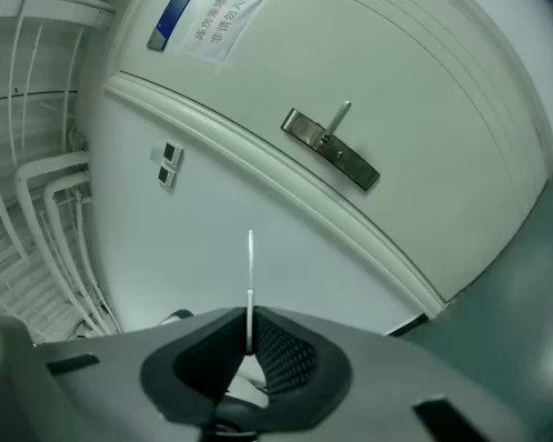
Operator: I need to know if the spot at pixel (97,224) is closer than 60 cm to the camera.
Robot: no
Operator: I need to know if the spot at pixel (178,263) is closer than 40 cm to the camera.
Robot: no
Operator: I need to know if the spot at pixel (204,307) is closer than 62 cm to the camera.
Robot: no
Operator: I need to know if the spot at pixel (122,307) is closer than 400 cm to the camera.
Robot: yes
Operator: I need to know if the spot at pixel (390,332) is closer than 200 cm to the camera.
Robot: yes
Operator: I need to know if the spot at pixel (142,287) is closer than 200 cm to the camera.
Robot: yes
